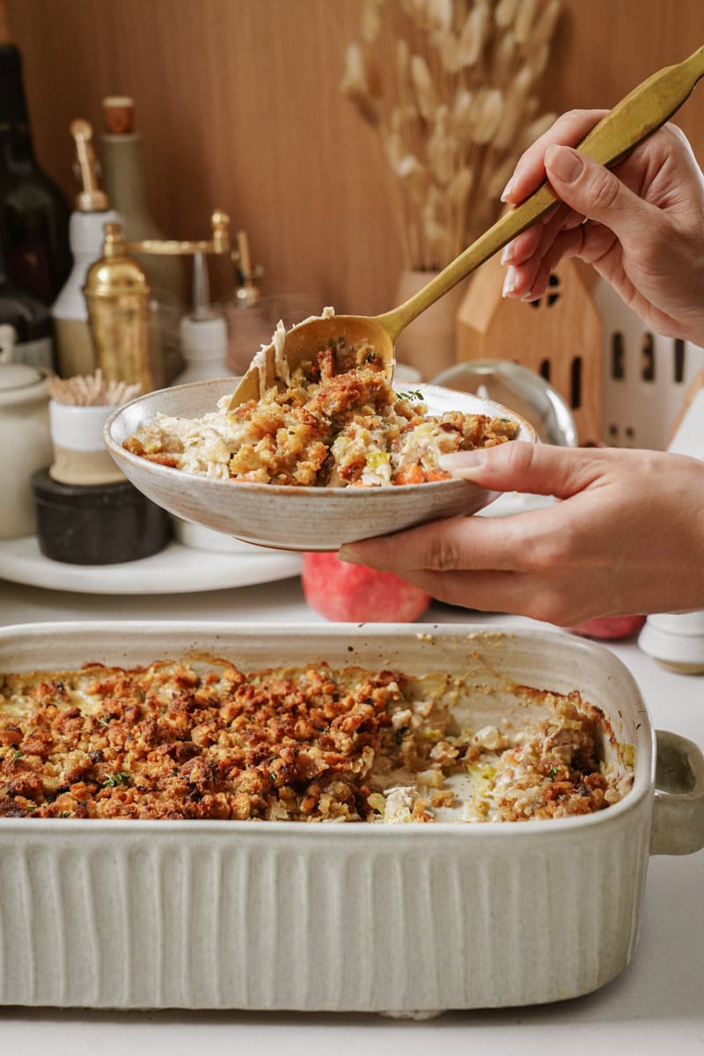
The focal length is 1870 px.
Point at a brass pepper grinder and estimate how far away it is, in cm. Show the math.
Pixel: (132, 300)
Edge pixels: (102, 374), (216, 209)
Size in the image = sqrt((216 - 102)^2 + (374 - 209)^2) = 201 px
True size: about 14.5 cm
Depth = focal length * true size / size in the image = 1870 * 14.5 / 201 = 134.9 cm
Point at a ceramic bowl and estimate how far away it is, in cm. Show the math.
Pixel: (287, 502)
Edge pixels: (120, 466), (493, 498)
Size in the image = sqrt((493 - 120)^2 + (498 - 466)^2) = 374 px
True size: about 17.2 cm
Depth = focal length * true size / size in the image = 1870 * 17.2 / 374 = 86.0 cm
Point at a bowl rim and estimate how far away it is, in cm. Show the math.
Pixel: (289, 489)
Edge pixels: (106, 444), (539, 442)
Size in the image = sqrt((539 - 106)^2 + (444 - 442)^2) = 433 px
True size: about 19.9 cm
Depth = focal length * true size / size in the image = 1870 * 19.9 / 433 = 85.9 cm
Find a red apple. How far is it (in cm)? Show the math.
Pixel: (359, 592)
Edge pixels: (301, 576), (424, 609)
Size in the image = sqrt((424 - 301)^2 + (609 - 576)^2) = 127 px
True size: about 8.2 cm
Depth = focal length * true size / size in the image = 1870 * 8.2 / 127 = 120.7 cm
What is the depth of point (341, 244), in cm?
152.8
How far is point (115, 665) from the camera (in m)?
1.026
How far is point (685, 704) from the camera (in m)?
1.125
